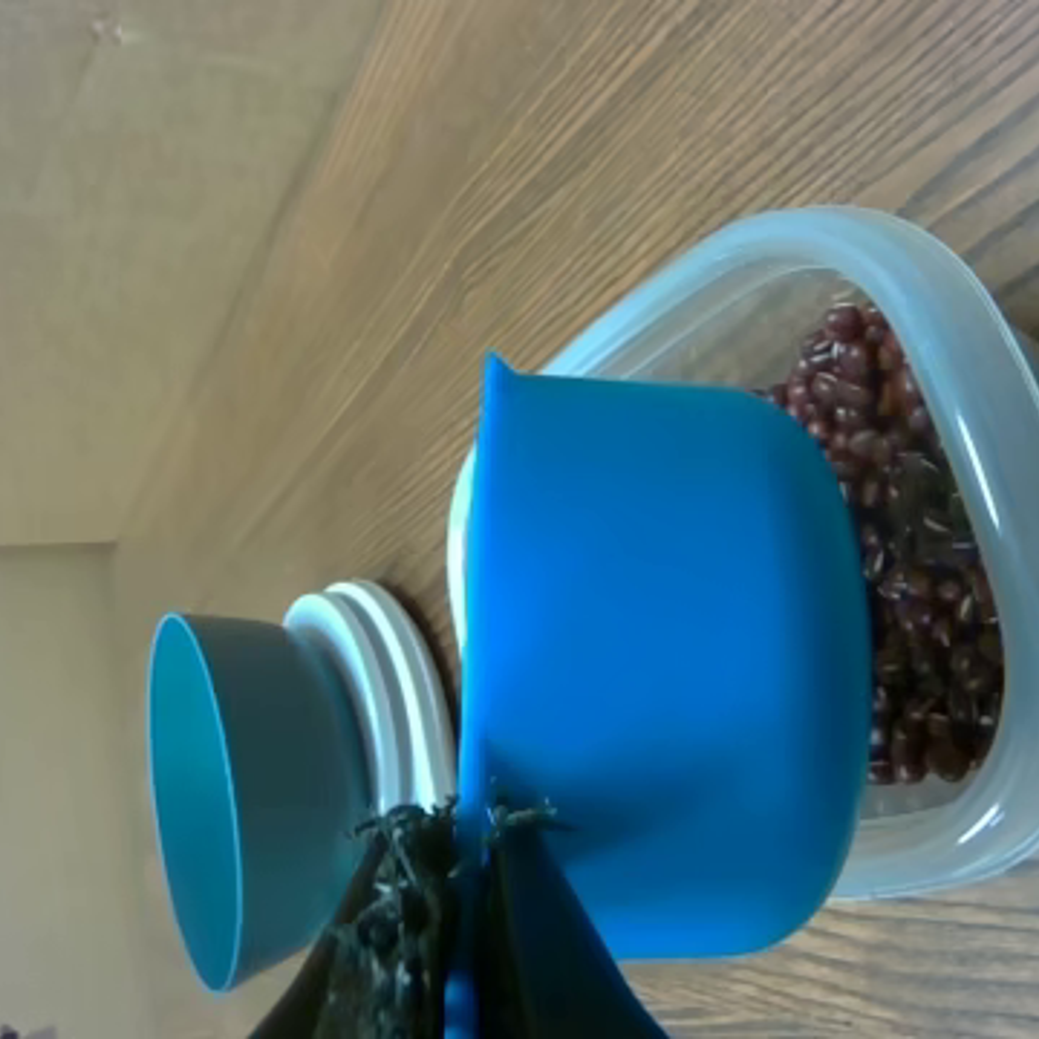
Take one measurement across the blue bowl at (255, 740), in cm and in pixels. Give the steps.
True span: about 14.0 cm
Opposite edges: (250, 623), (269, 965)
Apparent span = sqrt((269 - 250)^2 + (965 - 623)^2) = 343 px
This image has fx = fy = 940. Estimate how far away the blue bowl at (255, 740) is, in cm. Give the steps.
Depth = focal length * true span / apparent span = 940 * 14.0 / 343 = 38.4 cm
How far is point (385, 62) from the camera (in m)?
0.450
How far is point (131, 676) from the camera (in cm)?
110.1
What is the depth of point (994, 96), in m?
0.198
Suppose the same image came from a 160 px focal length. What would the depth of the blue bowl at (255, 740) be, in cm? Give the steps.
Depth = focal length * true span / apparent span = 160 * 14.0 / 343 = 6.5 cm
